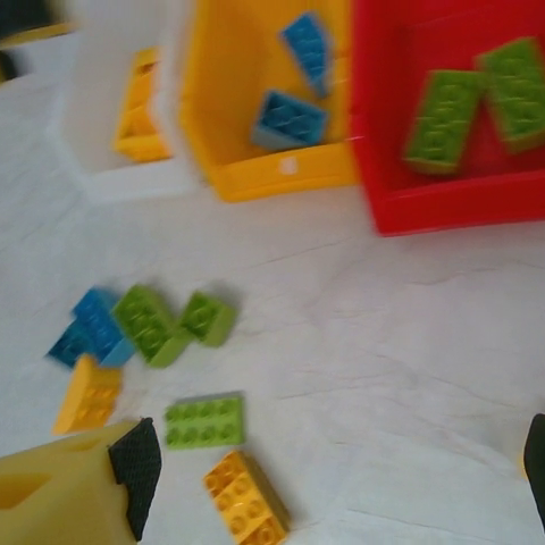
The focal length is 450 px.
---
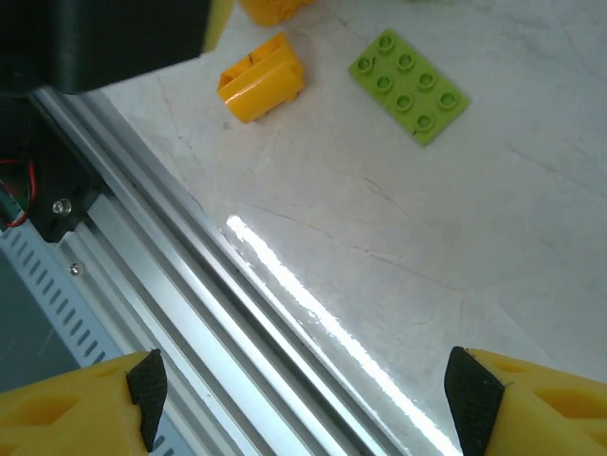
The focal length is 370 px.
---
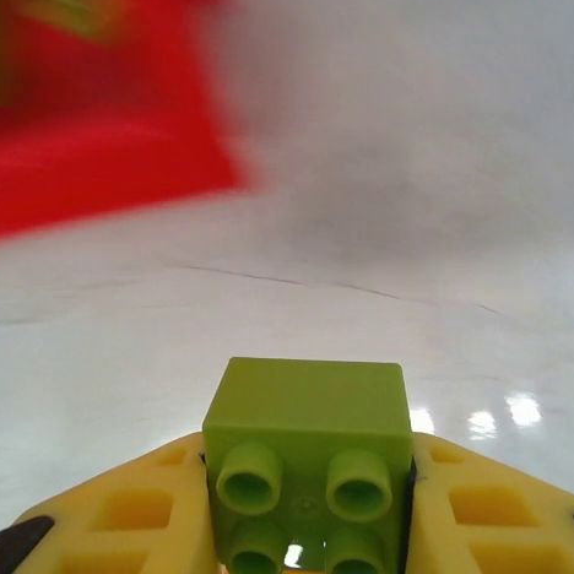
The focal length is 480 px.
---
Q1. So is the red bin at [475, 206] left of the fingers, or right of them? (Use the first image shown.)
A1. Right

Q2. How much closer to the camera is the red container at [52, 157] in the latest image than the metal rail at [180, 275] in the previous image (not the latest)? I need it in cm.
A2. 16.0 cm

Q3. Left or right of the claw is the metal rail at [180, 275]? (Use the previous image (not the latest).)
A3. Left

